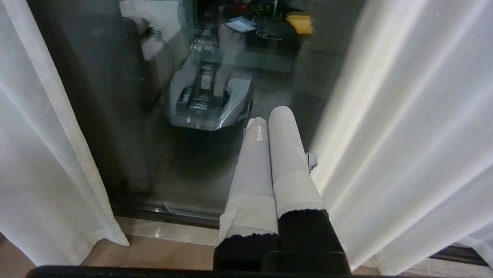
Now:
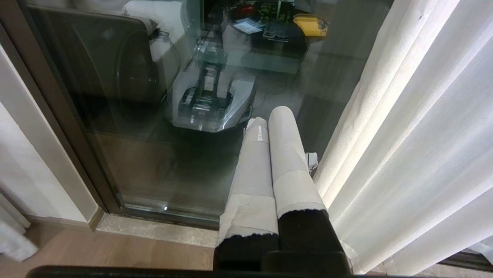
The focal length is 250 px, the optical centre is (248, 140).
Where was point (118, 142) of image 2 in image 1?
[116, 141]
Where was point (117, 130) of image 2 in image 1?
[115, 129]
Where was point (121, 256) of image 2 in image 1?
[120, 254]
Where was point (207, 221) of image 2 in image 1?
[206, 220]
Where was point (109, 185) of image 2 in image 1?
[108, 184]
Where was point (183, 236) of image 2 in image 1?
[182, 234]
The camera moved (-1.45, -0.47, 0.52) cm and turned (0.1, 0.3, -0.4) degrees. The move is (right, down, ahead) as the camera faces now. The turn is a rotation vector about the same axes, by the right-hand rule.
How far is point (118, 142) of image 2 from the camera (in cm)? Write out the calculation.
Same point in image 1: (116, 141)
Lens distortion: small
With the camera's turn undone = (116, 141) rotated by (-0.1, -0.3, 0.4) degrees = (114, 141)
Parallax in x = 114 - 118 = -4 px, too small to triangulate
Depth ≈ 88.6 cm
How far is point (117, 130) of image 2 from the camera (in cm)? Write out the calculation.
Same point in image 1: (115, 129)
Lens distortion: small
With the camera's turn undone = (115, 129) rotated by (-0.1, -0.3, 0.4) degrees = (113, 128)
Parallax in x = 113 - 117 = -4 px, too small to triangulate
Depth ≈ 84.3 cm
